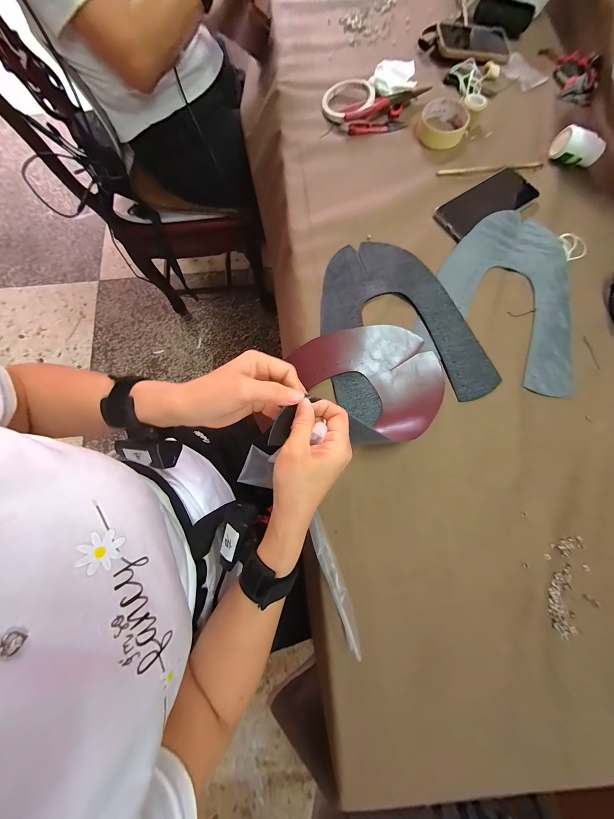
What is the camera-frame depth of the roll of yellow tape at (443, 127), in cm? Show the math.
Edges: (417, 123), (469, 123)
True span across the view ≈ 8.9 cm
Span in pixels = 469 − 417 = 52 px
Focal length ≈ 260 px
Depth = focal length × true span / span in pixels = 260 × 8.9 / 52 = 44.5 cm
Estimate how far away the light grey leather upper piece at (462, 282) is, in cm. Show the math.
Edges: (451, 252), (572, 392)
True span across the view ≈ 27.4 cm
Span in pixels = √((572 − 451)² + (392 − 252)²) = 185 px
Depth = focal length × true span / span in pixels = 260 × 27.4 / 185 = 38.5 cm
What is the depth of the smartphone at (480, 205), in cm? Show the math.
Edges: (443, 229), (526, 180)
True span across the view ≈ 15.2 cm
Span in pixels = √((526 − 443)² + (229 − 180)²) = 96 px
Depth = focal length × true span / span in pixels = 260 × 15.2 / 96 = 41.2 cm
